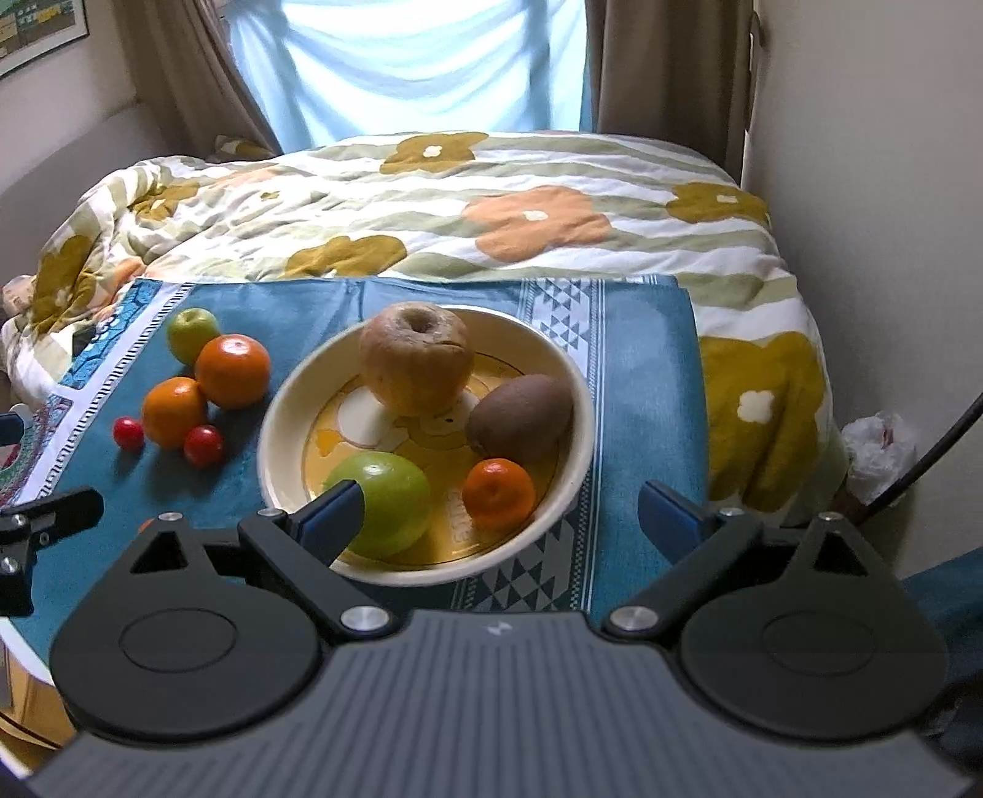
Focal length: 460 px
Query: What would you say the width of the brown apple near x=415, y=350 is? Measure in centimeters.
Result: Roughly 6.7 centimeters.
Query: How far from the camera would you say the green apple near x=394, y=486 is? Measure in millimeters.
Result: Roughly 206 millimeters.
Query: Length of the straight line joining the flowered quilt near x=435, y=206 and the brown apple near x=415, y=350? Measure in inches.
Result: Roughly 28.6 inches.
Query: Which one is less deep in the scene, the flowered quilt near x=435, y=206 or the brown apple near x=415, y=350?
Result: The brown apple.
